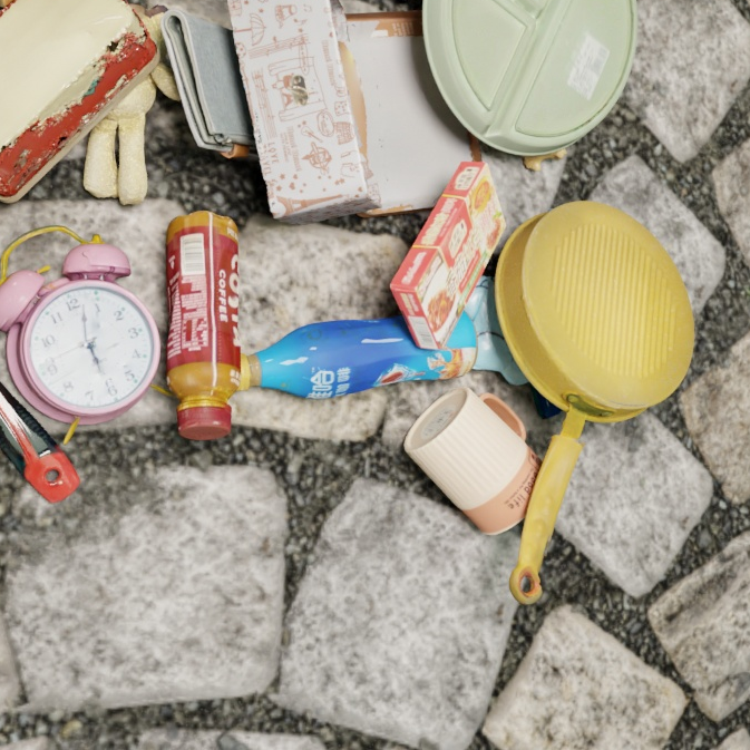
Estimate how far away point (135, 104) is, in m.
0.773
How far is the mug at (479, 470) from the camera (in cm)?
90.3
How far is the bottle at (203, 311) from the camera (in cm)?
79.4
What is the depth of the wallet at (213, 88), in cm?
80.7
